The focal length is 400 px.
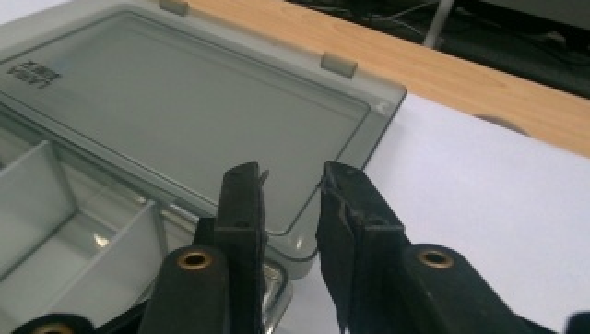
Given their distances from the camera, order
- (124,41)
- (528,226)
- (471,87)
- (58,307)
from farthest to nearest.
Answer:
(471,87) → (124,41) → (528,226) → (58,307)

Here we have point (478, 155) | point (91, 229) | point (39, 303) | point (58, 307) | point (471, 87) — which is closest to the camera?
point (58, 307)

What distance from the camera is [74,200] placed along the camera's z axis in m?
0.156

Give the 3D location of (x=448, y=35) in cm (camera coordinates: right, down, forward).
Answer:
(60.5, -51.9, 165.3)

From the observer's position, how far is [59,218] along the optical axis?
0.153m

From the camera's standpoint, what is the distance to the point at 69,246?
0.494 feet

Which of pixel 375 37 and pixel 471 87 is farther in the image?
pixel 375 37

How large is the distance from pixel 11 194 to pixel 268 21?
0.252m

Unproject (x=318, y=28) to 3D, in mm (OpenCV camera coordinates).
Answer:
(18, -112, 330)

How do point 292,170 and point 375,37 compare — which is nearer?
point 292,170

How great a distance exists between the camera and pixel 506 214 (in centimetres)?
19.5

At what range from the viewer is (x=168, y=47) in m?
0.252

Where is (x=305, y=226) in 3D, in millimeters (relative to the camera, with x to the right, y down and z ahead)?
(4, 25, 174)

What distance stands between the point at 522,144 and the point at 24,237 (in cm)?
24.6

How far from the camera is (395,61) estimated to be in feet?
1.017

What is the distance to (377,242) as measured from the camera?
7.6 cm

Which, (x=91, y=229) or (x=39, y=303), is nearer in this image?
(x=39, y=303)

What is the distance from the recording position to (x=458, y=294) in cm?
6.3

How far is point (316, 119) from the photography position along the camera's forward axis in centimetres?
22.5

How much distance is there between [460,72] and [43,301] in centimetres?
29.9

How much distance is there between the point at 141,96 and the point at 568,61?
184.0 cm

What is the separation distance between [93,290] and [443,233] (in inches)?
5.65

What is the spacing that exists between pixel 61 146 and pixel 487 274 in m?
0.173
